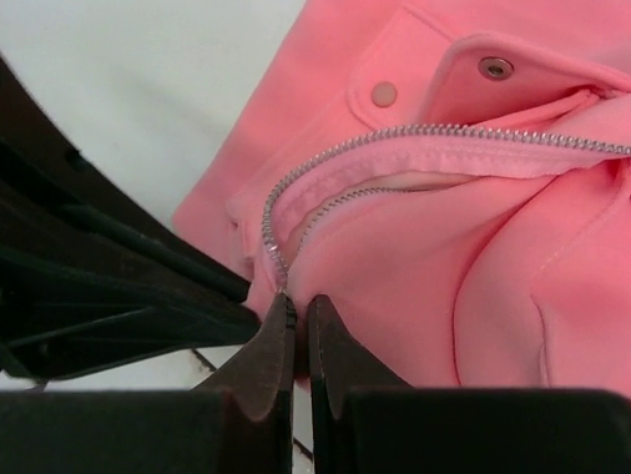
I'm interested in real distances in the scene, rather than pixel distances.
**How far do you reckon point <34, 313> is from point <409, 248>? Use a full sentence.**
The distance of point <34, 313> from point <409, 248> is about 12.7 cm.

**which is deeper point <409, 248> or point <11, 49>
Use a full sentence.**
Of the pair point <409, 248> and point <11, 49>, the one farther out is point <11, 49>.

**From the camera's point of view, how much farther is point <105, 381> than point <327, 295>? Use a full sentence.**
With point <327, 295> set to zero depth, point <105, 381> sits at 22.9 cm.

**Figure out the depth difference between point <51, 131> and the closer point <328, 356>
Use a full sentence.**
Point <51, 131> is farther from the camera than point <328, 356> by 5.6 cm.

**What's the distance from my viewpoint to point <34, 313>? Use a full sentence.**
Measured from the camera, point <34, 313> is 15.9 cm away.

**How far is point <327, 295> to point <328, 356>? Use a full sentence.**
Going straight from point <327, 295> to point <328, 356> covers 5.9 cm.

